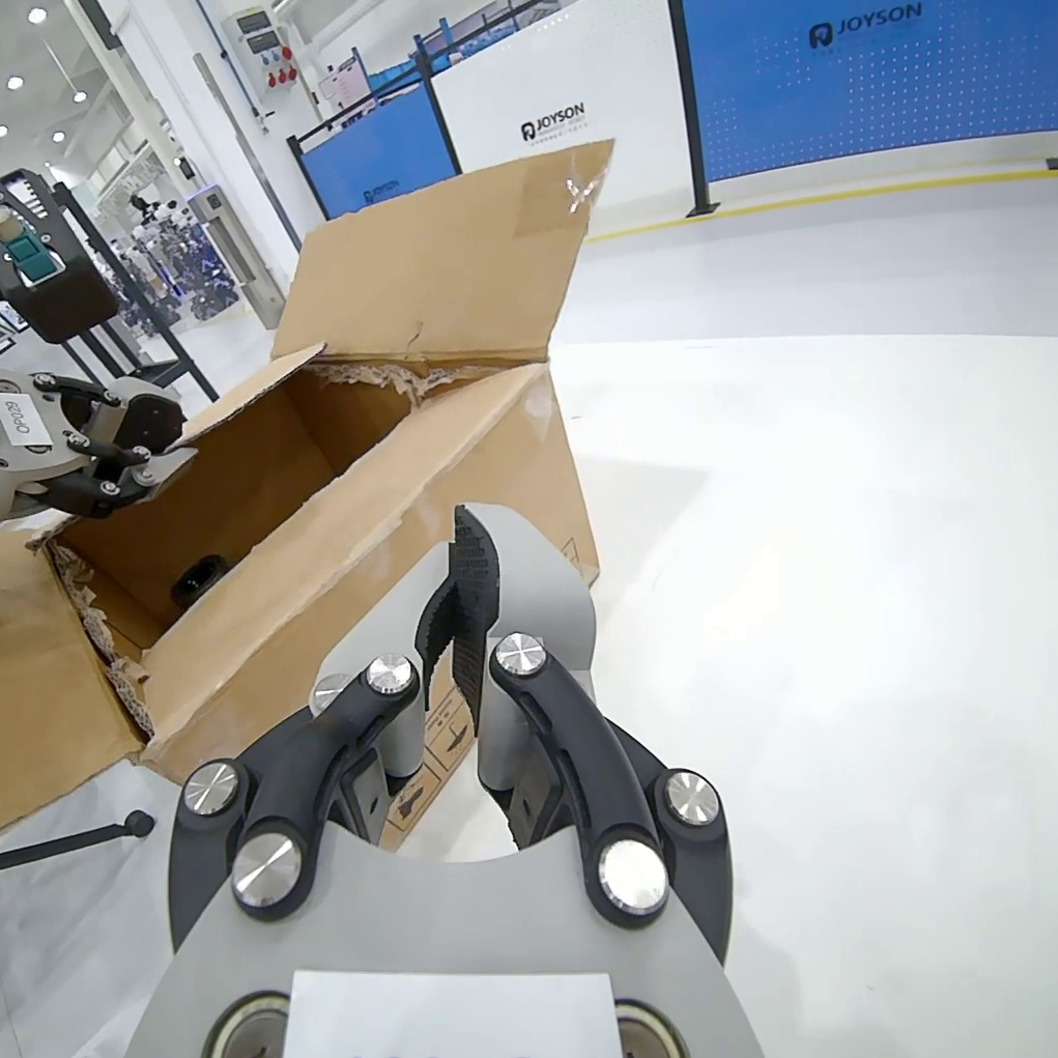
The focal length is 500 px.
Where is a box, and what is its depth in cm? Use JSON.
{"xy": [48, 659], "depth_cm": 19.2}
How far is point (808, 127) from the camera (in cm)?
194.2
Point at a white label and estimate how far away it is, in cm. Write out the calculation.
Location: (361, 1031)
Opposite edges: (286, 1032), (618, 1032)
Apparent size = 618 - 286 = 332 px
True size: about 3.2 cm
Depth = focal length * true size / apparent size = 500 * 3.2 / 332 = 4.8 cm
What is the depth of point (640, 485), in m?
0.391
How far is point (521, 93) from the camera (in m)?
2.504
